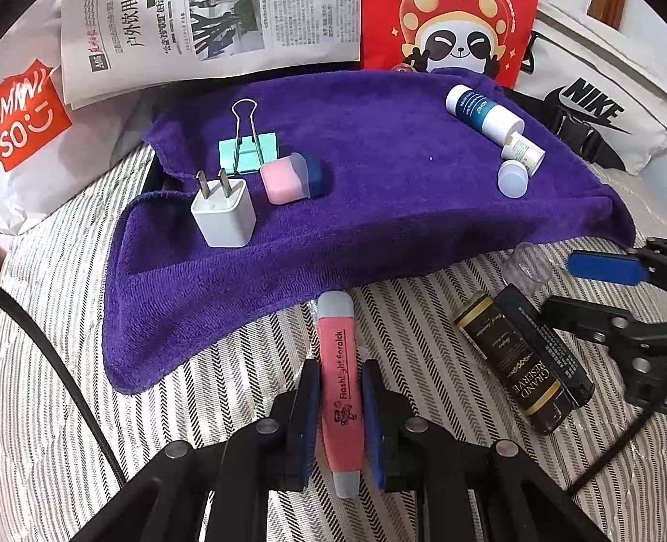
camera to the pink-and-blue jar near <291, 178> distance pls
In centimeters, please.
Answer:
16.3 centimeters
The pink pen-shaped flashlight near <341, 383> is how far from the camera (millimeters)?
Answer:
107 millimeters
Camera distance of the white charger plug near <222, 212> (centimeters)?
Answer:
13.4 centimeters
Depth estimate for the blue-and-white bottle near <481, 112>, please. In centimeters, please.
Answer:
21.4 centimeters
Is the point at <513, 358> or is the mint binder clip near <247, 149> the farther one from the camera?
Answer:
The mint binder clip near <247, 149>
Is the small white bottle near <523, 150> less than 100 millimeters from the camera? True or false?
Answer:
False
